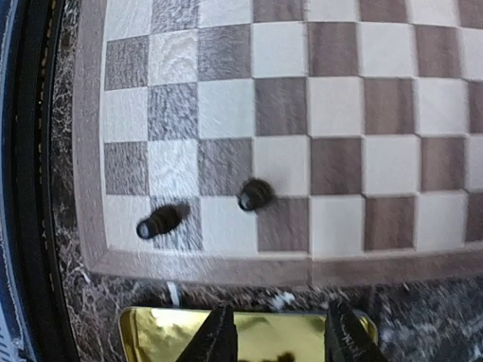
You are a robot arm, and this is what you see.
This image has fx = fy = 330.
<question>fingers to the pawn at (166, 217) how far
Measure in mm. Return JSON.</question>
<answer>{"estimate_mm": 91}</answer>
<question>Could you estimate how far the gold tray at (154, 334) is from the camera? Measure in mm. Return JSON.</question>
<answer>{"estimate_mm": 195}</answer>
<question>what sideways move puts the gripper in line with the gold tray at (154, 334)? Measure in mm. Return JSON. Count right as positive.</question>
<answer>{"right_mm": -90}</answer>
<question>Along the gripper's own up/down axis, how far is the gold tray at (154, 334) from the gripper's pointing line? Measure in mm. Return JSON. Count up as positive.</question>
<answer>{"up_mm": -115}</answer>
